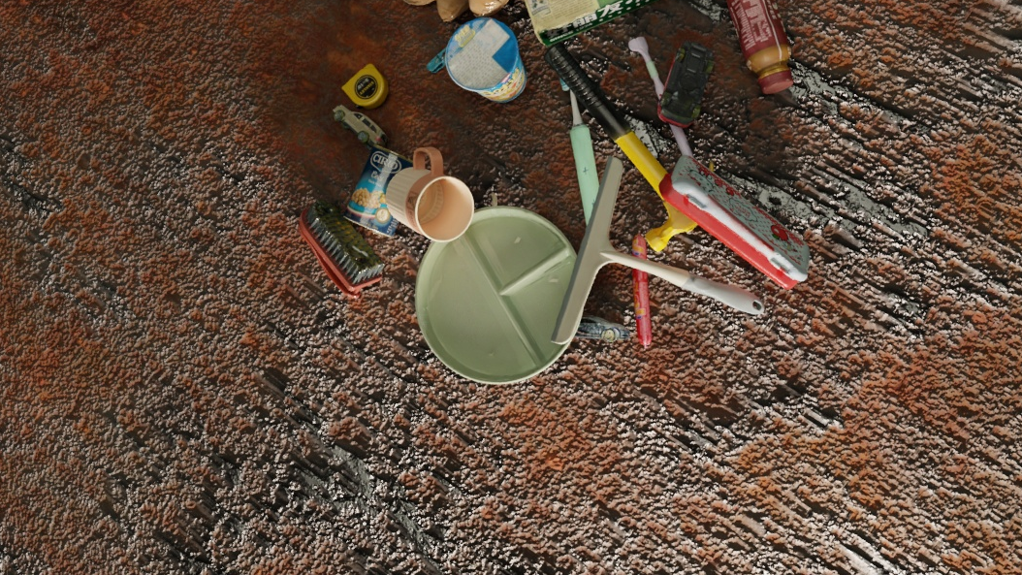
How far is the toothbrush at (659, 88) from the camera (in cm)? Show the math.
Opposite edges: (634, 38), (692, 156)
Real size across the line of sight ≈ 17.4 cm
Apparent size = √((692 - 634)² + (156 - 38)²) = 131 px
Focal length ≈ 890 px
Distance = focal length · real size / apparent size = 890 · 17.4 / 131 = 118.2 cm
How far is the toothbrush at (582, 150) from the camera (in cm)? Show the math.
Opposite edges: (566, 83), (589, 220)
Real size across the line of sight ≈ 18.5 cm
Apparent size = √((589 - 566)² + (220 - 83)²) = 139 px
Distance = focal length · real size / apparent size = 890 · 18.5 / 139 = 118.5 cm
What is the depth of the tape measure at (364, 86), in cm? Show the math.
Opposite edges: (355, 74), (381, 105)
Real size across the line of sight ≈ 5.8 cm
Apparent size = √((381 - 355)² + (105 - 74)²) = 40 px
Distance = focal length · real size / apparent size = 890 · 5.8 / 40 = 129.1 cm
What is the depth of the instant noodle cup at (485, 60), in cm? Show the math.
Opposite edges: (492, 17), (492, 101)
Real size across the line of sight ≈ 11.1 cm
Apparent size = 101 - 17 = 84 px
Distance = focal length · real size / apparent size = 890 · 11.1 / 84 = 117.6 cm
